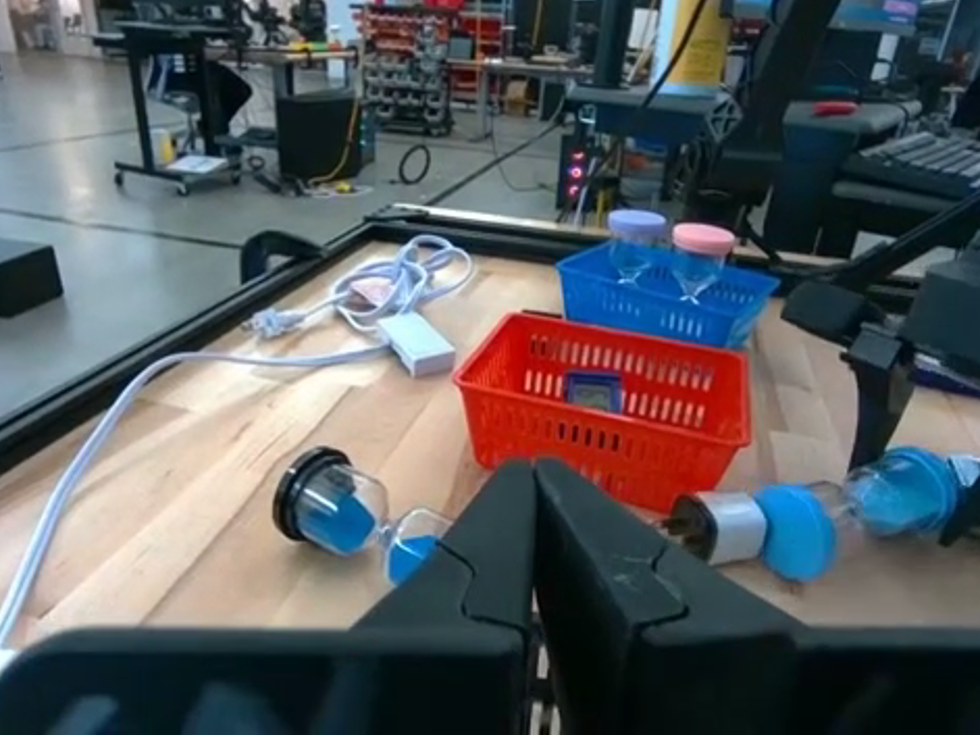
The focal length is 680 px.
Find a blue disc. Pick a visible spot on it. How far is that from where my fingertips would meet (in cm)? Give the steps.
Where the fingertips would meet: at (532, 484), depth ≈ 11.0 cm
Blue disc: at (800, 550), depth ≈ 30.8 cm
Ahead = object depth − fingertip depth = 30.8 − 11.0 = 19.8 cm
Right of the fingertips ≈ 14.2 cm
Down from the fingertips ≈ 6.6 cm
Straight-line distance = √(ahead² + right² + down²) = √(19.8² + 14.2² + 6.6²) = 25.2 cm
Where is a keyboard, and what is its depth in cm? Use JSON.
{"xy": [943, 165], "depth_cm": 87.9}
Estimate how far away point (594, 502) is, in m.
0.085
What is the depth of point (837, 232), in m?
0.937
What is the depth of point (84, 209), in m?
3.825
